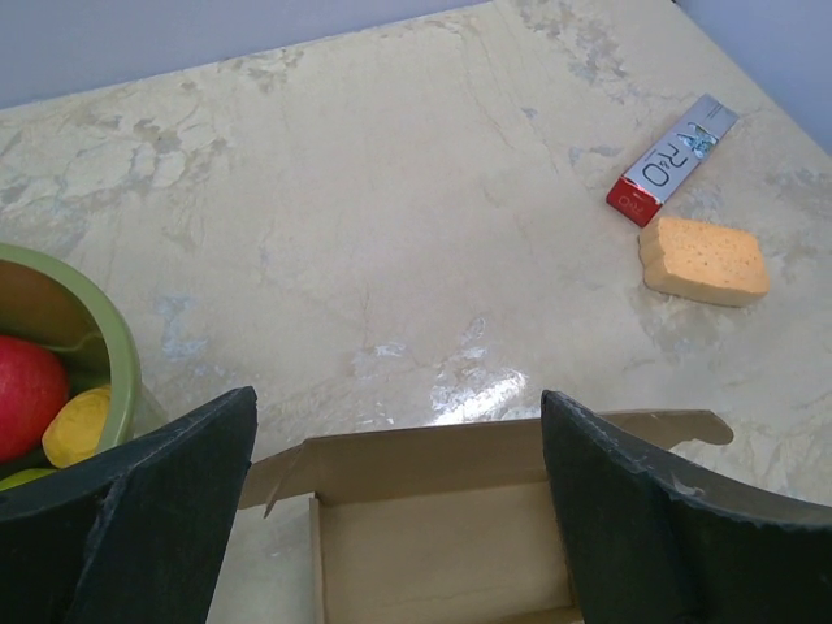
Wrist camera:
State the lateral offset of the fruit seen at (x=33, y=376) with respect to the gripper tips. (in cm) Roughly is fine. Left by 21cm.
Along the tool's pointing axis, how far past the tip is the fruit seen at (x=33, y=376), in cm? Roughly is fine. Approximately 8cm.
